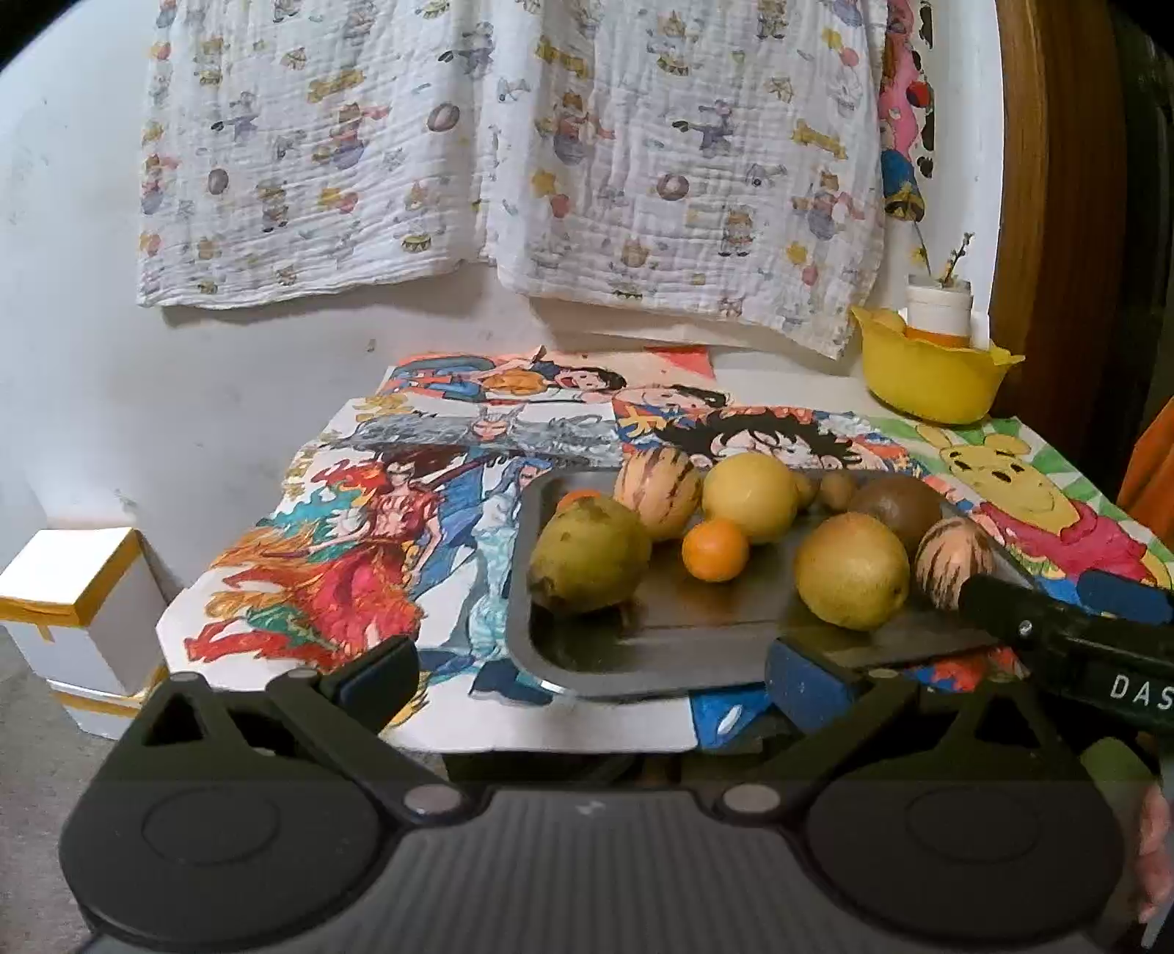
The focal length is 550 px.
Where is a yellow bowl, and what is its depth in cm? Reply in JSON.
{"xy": [927, 370], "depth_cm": 48.1}
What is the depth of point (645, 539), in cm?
25.4
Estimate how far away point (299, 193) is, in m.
0.495
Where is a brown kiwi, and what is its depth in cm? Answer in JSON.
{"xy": [897, 505], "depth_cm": 28.4}
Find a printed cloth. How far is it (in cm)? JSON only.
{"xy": [506, 147], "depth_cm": 45.9}
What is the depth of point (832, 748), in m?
0.068
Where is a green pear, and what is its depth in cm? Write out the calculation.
Location: (588, 552)
Endpoints: (563, 612), (618, 501)
Span in the image = √((618 − 563)² + (612 − 501)²) = 124 px
True span ≈ 5.7 cm
Distance = focal length × true span ÷ span in the image = 550 × 5.7 ÷ 124 = 25.3 cm
